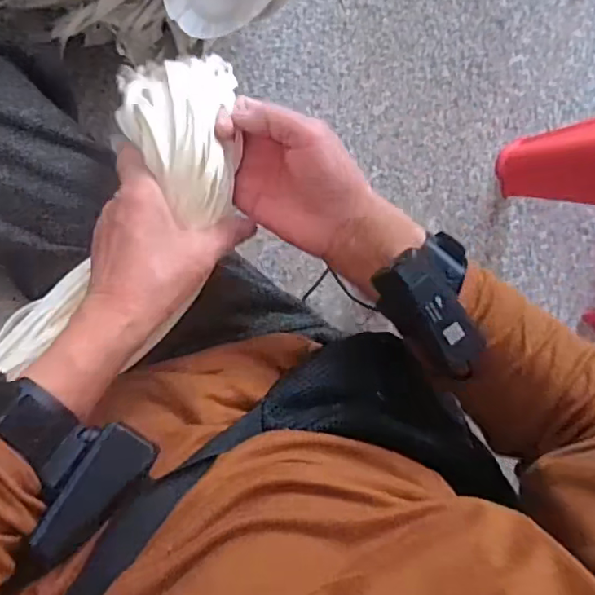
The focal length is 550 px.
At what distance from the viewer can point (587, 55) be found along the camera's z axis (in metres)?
0.894

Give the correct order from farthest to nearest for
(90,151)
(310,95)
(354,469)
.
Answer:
1. (310,95)
2. (90,151)
3. (354,469)

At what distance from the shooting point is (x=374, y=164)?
2.792 ft

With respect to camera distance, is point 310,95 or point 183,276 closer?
point 183,276

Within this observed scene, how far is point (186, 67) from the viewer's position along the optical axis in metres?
0.370

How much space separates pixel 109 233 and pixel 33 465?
0.136 meters

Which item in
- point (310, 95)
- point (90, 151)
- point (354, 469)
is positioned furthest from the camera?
point (310, 95)

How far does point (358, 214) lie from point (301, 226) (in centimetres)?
4.2

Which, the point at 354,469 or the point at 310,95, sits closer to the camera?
the point at 354,469

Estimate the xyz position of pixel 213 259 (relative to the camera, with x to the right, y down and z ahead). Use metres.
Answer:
(-0.057, -0.028, 0.357)

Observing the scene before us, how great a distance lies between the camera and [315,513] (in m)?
0.280

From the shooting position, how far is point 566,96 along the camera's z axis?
89.5cm

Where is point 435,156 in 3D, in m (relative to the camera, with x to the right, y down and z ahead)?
(0.214, -0.229, 0.870)

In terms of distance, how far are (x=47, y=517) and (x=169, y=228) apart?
171 millimetres

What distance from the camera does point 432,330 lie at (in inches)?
12.85

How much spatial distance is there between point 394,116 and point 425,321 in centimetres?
61.0

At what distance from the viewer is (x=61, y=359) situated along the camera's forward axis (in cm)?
29.4

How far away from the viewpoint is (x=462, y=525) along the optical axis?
267 millimetres

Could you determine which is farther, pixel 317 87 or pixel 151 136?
pixel 317 87

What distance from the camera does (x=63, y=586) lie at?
0.967ft

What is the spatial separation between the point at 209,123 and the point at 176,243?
8.1 centimetres

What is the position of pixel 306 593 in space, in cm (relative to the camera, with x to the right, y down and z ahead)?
(0.2, 11.9, 24.8)

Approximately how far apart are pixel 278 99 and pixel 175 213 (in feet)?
1.728
